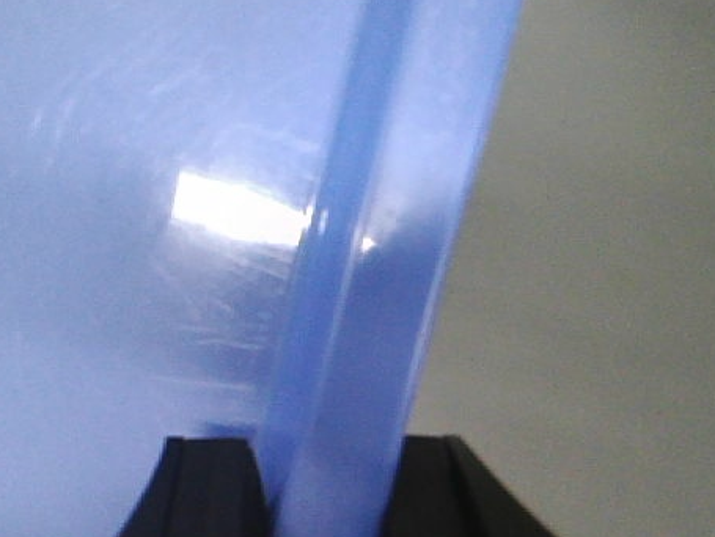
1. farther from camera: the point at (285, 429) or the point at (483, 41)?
the point at (285, 429)
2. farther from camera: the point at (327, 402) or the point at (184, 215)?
the point at (184, 215)
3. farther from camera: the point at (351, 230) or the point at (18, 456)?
the point at (18, 456)
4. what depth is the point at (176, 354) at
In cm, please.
15.3 cm
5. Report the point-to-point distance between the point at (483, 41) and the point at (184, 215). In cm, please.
7.2 cm
